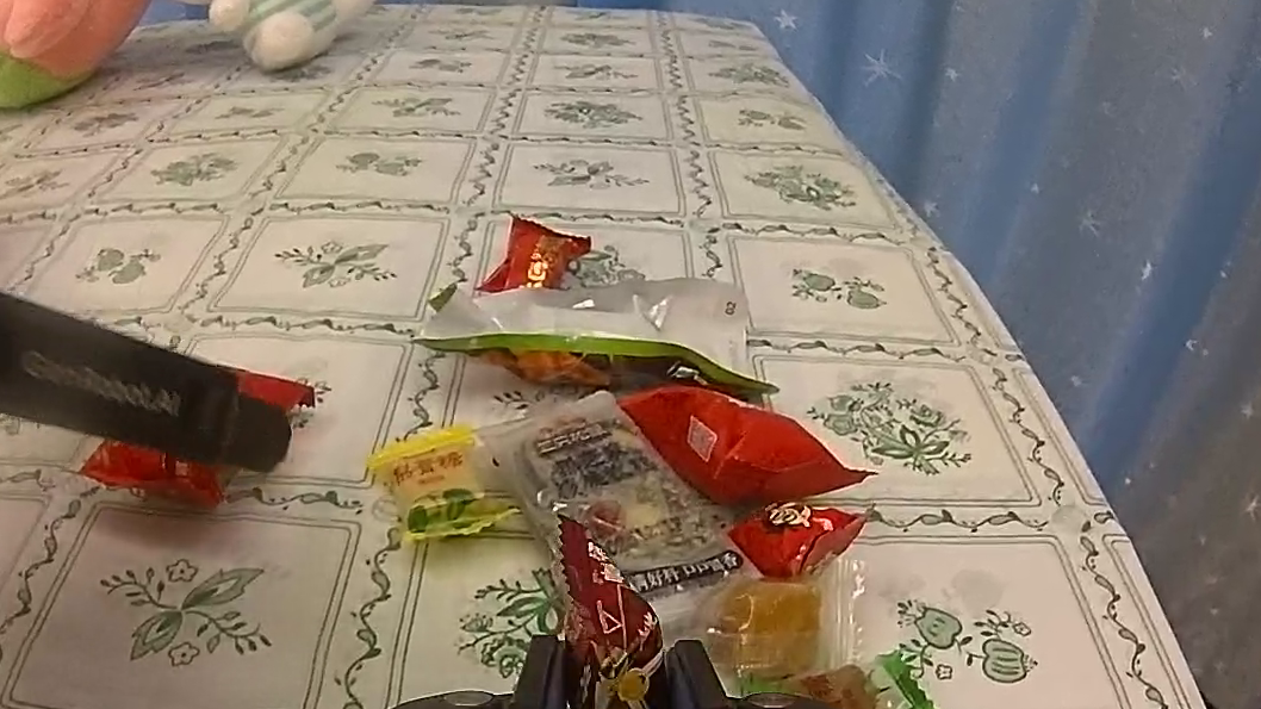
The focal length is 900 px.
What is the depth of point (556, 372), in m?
0.278
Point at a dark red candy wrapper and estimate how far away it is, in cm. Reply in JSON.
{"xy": [746, 454], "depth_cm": 22.9}
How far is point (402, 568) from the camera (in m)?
0.227
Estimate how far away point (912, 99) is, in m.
0.772
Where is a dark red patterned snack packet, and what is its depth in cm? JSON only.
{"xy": [614, 642], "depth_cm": 12.7}
